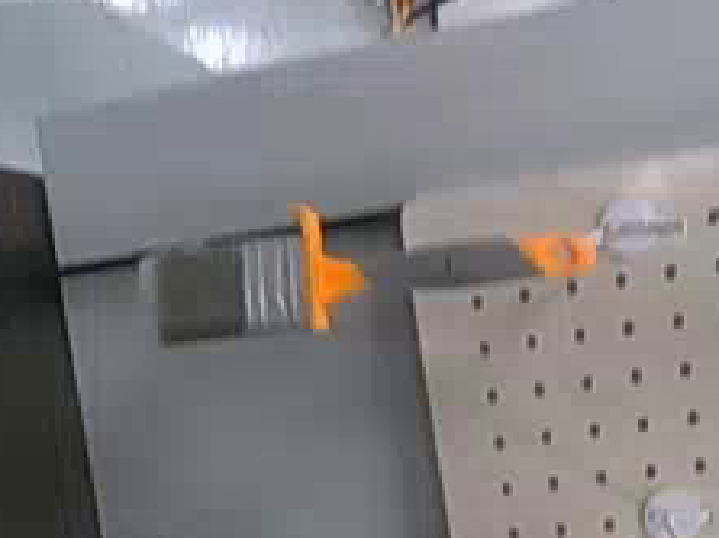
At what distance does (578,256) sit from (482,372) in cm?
10.4

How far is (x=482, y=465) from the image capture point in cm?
42.3

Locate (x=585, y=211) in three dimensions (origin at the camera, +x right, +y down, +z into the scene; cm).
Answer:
(13.5, -3.5, 40.8)

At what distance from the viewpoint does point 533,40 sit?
0.448 metres

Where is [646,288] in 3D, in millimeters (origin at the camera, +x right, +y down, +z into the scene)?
(170, 11, 399)

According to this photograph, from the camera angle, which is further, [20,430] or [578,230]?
[20,430]

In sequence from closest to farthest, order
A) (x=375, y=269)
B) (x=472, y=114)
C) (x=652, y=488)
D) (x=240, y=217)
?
1. (x=375, y=269)
2. (x=652, y=488)
3. (x=472, y=114)
4. (x=240, y=217)

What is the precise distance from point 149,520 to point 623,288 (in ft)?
1.205

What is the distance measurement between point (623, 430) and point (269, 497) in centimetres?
24.4

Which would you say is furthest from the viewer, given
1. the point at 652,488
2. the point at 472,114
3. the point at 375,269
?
the point at 472,114

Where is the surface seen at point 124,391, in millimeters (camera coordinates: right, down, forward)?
(-166, 88, 517)

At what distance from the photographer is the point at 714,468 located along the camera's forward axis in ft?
1.276

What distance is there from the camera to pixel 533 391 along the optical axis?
0.416m

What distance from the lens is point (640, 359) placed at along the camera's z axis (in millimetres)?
400

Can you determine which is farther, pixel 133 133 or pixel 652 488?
pixel 133 133

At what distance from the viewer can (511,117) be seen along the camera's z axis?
0.452 m

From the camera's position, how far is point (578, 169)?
0.443m

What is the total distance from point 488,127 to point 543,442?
206 mm

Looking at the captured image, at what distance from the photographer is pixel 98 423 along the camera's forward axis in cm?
52.4

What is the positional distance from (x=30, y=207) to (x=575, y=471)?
1.370 ft

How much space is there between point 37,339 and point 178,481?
0.458 feet

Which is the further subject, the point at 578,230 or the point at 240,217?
the point at 240,217

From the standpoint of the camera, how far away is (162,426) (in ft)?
1.672
